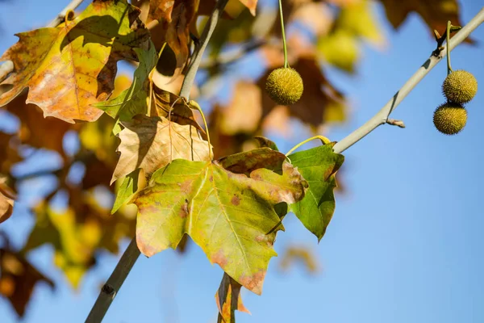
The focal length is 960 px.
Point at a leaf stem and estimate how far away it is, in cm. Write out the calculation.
Pixel: (206, 126)
Edges: (194, 101), (212, 158)
Span in the image = √((212 - 194)² + (158 - 101)²) = 60 px
Actual span ≈ 4.8 cm
Distance from the camera = focal length × actual span / span in the image = 960 × 4.8 / 60 = 76.8 cm
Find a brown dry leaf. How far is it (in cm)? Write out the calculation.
Pixel: (156, 144)
Edges: (117, 150), (206, 141)
Span in the image = √((206 - 117)² + (150 - 141)²) = 89 px
Actual span ≈ 7.0 cm
Distance from the camera = focal length × actual span / span in the image = 960 × 7.0 / 89 = 75.5 cm
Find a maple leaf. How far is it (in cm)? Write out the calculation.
Pixel: (219, 212)
Edges: (139, 212), (298, 199)
Span in the image = √((298 - 139)² + (212 - 199)²) = 160 px
Actual span ≈ 12.2 cm
Distance from the camera = focal length × actual span / span in the image = 960 × 12.2 / 160 = 73.2 cm
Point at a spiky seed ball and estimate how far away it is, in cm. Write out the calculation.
Pixel: (284, 85)
Edges: (271, 72), (298, 99)
Span in the image = √((298 - 271)² + (99 - 72)²) = 38 px
Actual span ≈ 3.2 cm
Distance from the camera = focal length × actual span / span in the image = 960 × 3.2 / 38 = 80.8 cm
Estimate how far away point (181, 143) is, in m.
0.760
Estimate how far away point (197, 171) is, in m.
0.738
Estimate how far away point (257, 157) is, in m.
0.730
